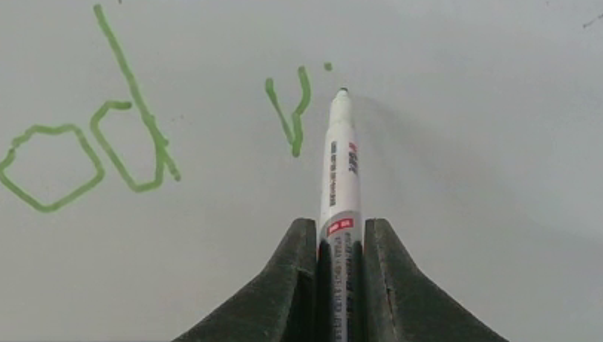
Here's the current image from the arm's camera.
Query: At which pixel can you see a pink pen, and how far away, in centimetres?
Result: I can't answer that: there isn't a pink pen in the photo.
Query: Could you check which is nearer to the camera, the pen seen at column 337, row 164 or pixel column 284, row 255? Tell me briefly.
Result: The nearer one is pixel column 284, row 255.
Query: distance camera pixel column 520, row 250
Give it in centimetres. Tell me briefly.
Result: It's 25.5 cm away.
